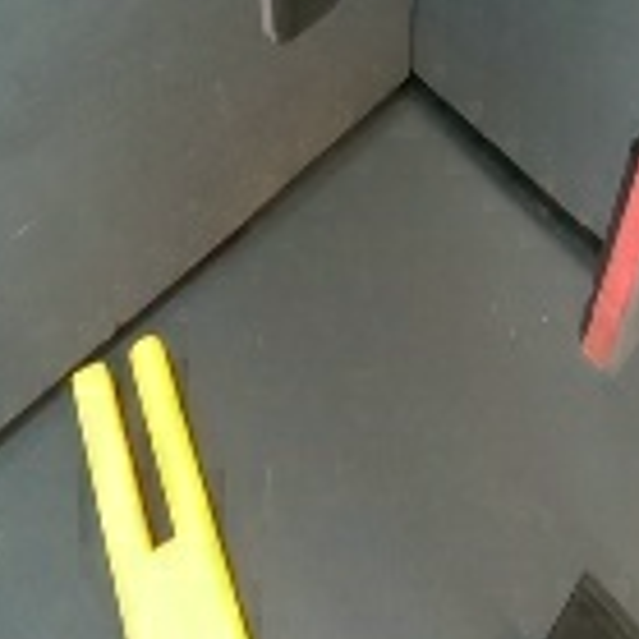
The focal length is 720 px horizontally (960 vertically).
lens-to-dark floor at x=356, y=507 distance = 30.3 cm
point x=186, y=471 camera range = 30.2 cm
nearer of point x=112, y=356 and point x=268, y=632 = point x=268, y=632
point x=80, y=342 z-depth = 33.8 cm
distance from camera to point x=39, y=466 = 32.5 cm
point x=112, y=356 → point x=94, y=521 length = 6.1 cm
